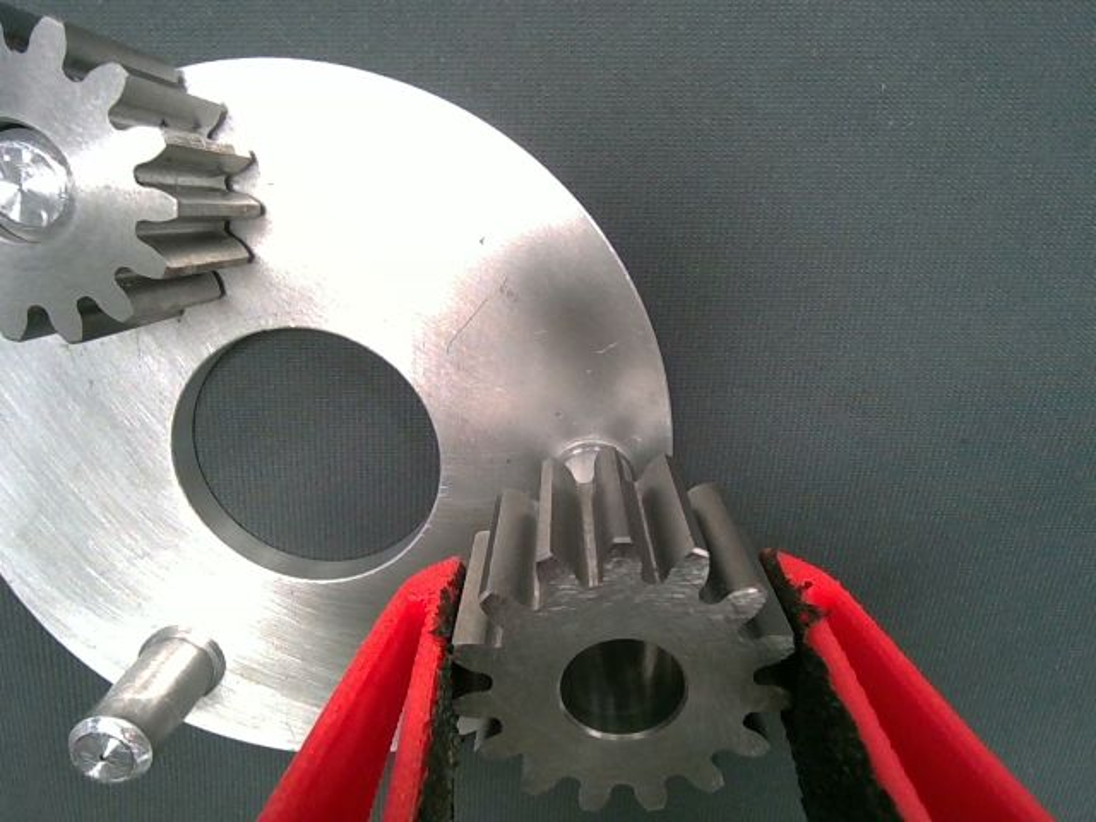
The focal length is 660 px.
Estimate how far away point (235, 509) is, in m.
0.135
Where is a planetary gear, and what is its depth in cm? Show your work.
Location: (622, 620)
Edge pixels: (460, 607), (784, 656)
Span in pixels = √((784 − 460)² + (656 − 607)²) = 328 px
Actual span ≈ 3.9 cm
Depth = focal length × actual span ÷ span in pixels = 660 × 3.9 ÷ 328 = 7.8 cm
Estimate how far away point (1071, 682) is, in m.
0.149
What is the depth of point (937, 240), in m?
0.121
